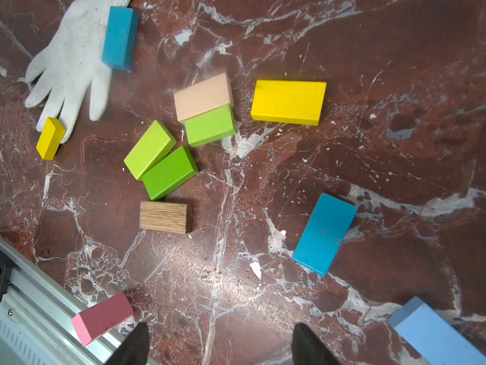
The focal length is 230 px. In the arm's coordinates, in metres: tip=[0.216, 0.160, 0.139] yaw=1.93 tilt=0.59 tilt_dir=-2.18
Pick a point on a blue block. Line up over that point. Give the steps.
Blue block: pixel (442, 346)
Spot straight below the gripper: (270, 260)
Offset right in the picture ≈ 0.125 m
Offset up in the picture ≈ -0.044 m
Picture right, in the arm's axes = (cos(yaw), sin(yaw)) = (cos(1.93), sin(1.93)) = (-0.352, 0.936)
Picture up, in the arm's axes = (-sin(yaw), cos(yaw)) = (-0.936, -0.352)
Move = offset right · picture right + offset up · picture up = 0.125 · (-0.352, 0.936) + (-0.044) · (-0.936, -0.352) = (-0.003, 0.132) m
Goal = tip + move = (0.216, 0.160) + (-0.003, 0.132) = (0.213, 0.292) m
Length of the move = √((-0.003)² + 0.132²) = 0.132 m
Lined up before moving (within 0.02 m)? 0.132 ≥ 0.02, so no
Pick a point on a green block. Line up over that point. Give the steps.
Green block: pixel (156, 141)
Spot straight below the gripper: (270, 260)
Offset right in the picture ≈ -0.120 m
Offset up in the picture ≈ 0.115 m
Picture right, in the arm's axes = (cos(yaw), sin(yaw)) = (cos(1.93), sin(1.93)) = (-0.352, 0.936)
Picture up, in the arm's axes = (-sin(yaw), cos(yaw)) = (-0.936, -0.352)
Move = offset right · picture right + offset up · picture up = -0.120 · (-0.352, 0.936) + 0.115 · (-0.936, -0.352) = (-0.065, -0.153) m
Goal = tip + move = (0.216, 0.160) + (-0.065, -0.153) = (0.151, 0.007) m
Length of the move = √((-0.065)² + (-0.153)²) = 0.166 m
Lined up before moving (within 0.02 m)? 0.166 ≥ 0.02, so no
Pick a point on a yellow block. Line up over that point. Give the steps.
Yellow block: pixel (286, 101)
Spot straight below the gripper: (270, 260)
Offset right in the picture ≈ 0.016 m
Offset up in the picture ≈ 0.136 m
Picture right, in the arm's axes = (cos(yaw), sin(yaw)) = (cos(1.93), sin(1.93)) = (-0.352, 0.936)
Picture up, in the arm's axes = (-sin(yaw), cos(yaw)) = (-0.936, -0.352)
Move = offset right · picture right + offset up · picture up = 0.016 · (-0.352, 0.936) + 0.136 · (-0.936, -0.352) = (-0.133, -0.033) m
Goal = tip + move = (0.216, 0.160) + (-0.133, -0.033) = (0.083, 0.127) m
Length of the move = √((-0.133)² + (-0.033)²) = 0.137 m
Lined up before moving (within 0.02 m)? 0.137 ≥ 0.02, so no
